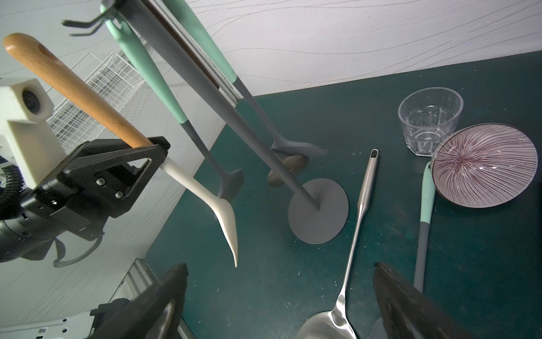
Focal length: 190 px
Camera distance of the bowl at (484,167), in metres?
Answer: 0.266 m
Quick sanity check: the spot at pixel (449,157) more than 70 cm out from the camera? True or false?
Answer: false
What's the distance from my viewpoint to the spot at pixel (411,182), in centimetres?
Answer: 35.2 cm
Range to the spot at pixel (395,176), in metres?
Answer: 0.372 m
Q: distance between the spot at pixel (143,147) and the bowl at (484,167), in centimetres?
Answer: 44.2 cm
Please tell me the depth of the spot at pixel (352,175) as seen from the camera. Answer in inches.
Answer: 16.5 in
